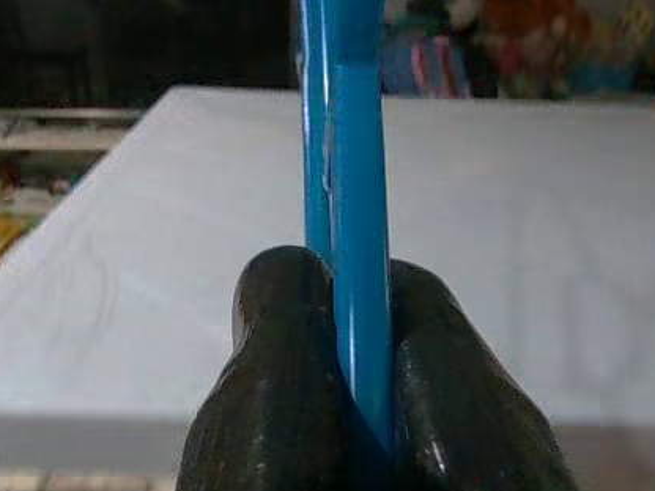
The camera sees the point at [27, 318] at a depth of 35.7 cm.
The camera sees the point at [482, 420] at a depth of 6.1 cm.
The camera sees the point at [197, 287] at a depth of 40.1 cm.
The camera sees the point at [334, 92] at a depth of 8.1 cm.
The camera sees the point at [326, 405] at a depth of 6.3 cm.
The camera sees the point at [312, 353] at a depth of 6.8 cm.
